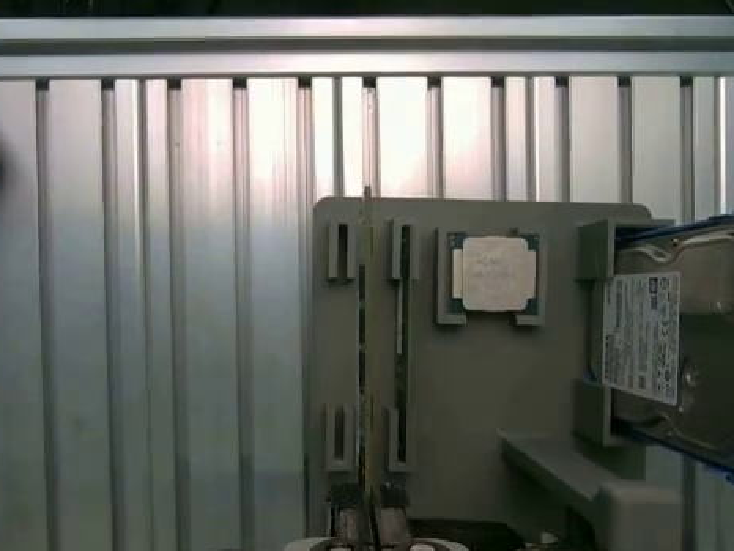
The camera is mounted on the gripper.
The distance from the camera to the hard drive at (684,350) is 11 inches.
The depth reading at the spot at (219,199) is 15 inches.
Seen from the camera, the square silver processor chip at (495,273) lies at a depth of 14 inches.
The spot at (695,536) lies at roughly 16 inches from the camera.
